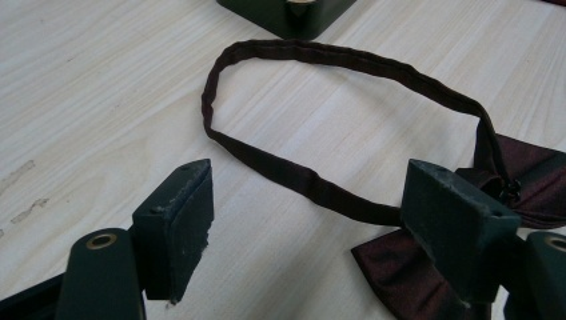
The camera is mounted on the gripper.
Q1. From where this photo was taken, how far away is the spot at (329,168)? Give it in m. Format: JSON
A1. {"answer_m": 0.158}

Q2. From where this photo was taken, how far away is the spot at (87,150)? Give it in m. Format: JSON
A2. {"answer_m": 0.164}

Q3. From where this photo was taken, how far away is the spot at (433,190)? Give it in m. Format: JSON
A3. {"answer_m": 0.081}

Q4. From where this photo was taken, how far away is the spot at (74,104)? Give it in m. Format: JSON
A4. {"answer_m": 0.179}

Q5. From where this photo was taken, how far away is the spot at (231,287)? Give it in m. Format: JSON
A5. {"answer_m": 0.131}

Q6. From where this photo was taken, how far away is the spot at (78,146)? Give it in m. Format: JSON
A6. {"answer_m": 0.165}

Q7. The spot at (56,46) — depth? Give it in m. Format: JSON
A7. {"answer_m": 0.202}

